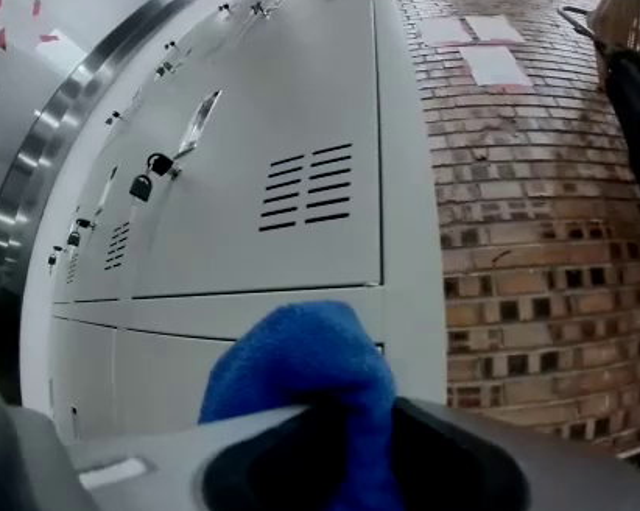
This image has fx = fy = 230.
Input: Report the depth value at the point at (214,303). (in centimeters)
Output: 16.8
Input: Report the depth value at the point at (217,142). (in centimeters)
Output: 24.0
Input: In terms of distance to the camera, which is greater: the point at (355,307) or the point at (567,228)?
Output: point at (567,228)
Input: Along the viewing direction, how far away is the point at (352,422)? (in centimeters)
Output: 8.4
Input: camera to the point at (376,131) distance pls
(in centimeters)
Output: 15.8
